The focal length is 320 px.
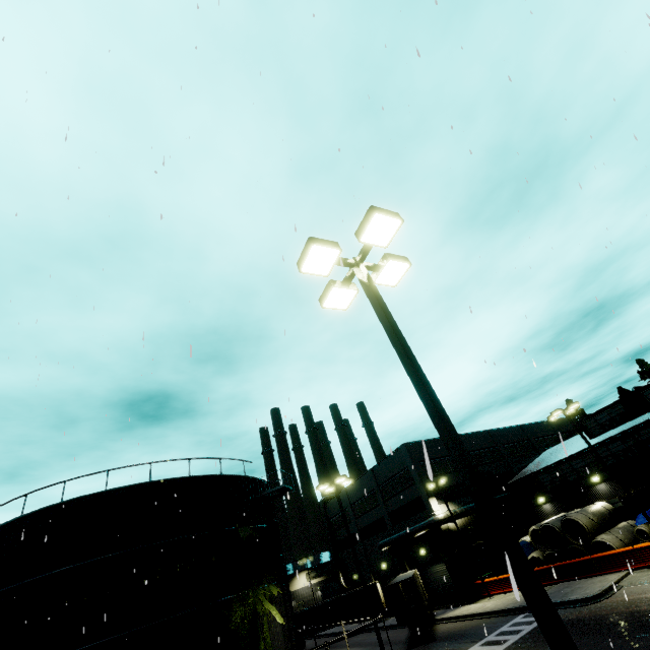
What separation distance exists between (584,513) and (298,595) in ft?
194

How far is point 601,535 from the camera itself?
80.6 ft

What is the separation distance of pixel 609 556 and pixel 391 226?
30037 mm

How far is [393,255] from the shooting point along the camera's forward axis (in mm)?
6895

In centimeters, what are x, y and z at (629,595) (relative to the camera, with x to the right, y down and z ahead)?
(1688, 1502, 1803)

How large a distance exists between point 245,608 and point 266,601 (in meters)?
1.17

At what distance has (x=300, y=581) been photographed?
65.2 m

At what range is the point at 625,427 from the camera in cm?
2969

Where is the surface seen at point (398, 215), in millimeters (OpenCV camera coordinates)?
(1369, -2030, 6043)

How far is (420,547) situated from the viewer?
35.9 meters

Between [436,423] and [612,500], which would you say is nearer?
[436,423]

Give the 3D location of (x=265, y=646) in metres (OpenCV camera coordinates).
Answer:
(-3.07, 16.63, 16.81)

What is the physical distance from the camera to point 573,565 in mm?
24000

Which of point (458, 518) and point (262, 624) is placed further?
point (458, 518)

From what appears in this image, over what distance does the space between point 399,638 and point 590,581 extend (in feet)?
52.5

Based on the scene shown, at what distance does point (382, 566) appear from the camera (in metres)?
41.1

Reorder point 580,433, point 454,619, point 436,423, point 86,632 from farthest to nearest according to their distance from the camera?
point 454,619
point 580,433
point 86,632
point 436,423

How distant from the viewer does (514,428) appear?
4966 centimetres

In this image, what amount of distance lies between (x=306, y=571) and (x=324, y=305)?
7857 centimetres

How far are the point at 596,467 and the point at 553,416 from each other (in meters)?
11.4

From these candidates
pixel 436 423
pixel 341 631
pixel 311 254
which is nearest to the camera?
pixel 436 423

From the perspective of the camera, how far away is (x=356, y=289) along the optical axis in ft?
23.4

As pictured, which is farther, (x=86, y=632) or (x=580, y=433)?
(x=580, y=433)
